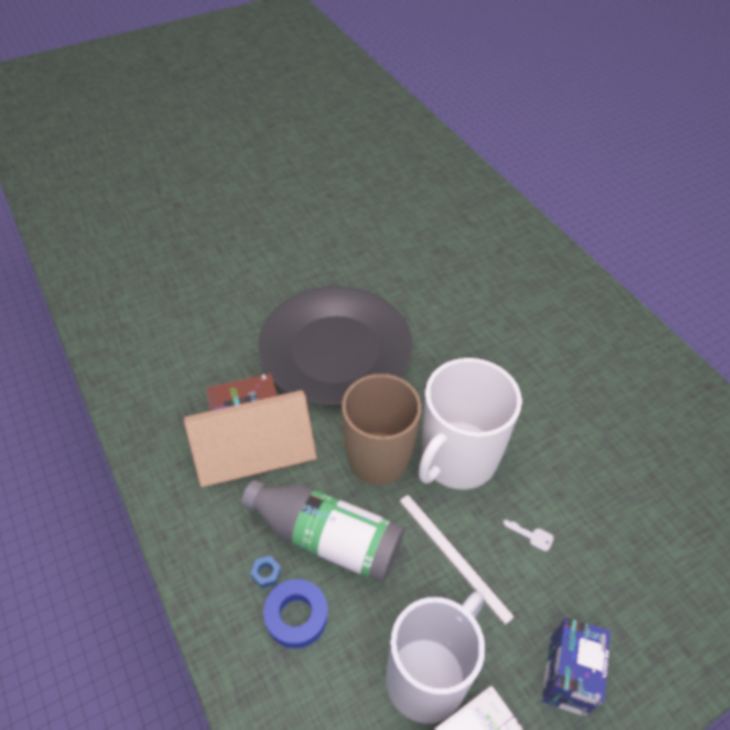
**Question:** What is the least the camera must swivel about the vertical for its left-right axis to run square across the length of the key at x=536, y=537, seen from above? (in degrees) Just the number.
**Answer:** 62

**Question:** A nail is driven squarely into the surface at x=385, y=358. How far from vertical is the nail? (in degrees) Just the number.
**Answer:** 20

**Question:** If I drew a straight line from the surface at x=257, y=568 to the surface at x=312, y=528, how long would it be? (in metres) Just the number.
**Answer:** 0.07

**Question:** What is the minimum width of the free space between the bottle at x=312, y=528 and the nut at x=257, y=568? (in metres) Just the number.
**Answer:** 0.02

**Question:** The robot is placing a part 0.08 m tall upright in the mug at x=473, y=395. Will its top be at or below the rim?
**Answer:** yes

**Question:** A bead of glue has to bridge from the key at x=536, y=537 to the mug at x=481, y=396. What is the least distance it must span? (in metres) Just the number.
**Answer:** 0.05

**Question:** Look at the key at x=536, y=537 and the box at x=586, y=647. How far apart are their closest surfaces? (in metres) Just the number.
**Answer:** 0.09

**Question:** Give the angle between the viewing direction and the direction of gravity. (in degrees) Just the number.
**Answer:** 38

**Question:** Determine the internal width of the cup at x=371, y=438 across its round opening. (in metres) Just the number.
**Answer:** 0.07

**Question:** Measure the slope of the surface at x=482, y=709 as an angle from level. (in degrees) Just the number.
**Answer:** 0

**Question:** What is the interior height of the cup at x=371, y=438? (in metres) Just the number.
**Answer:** 0.10

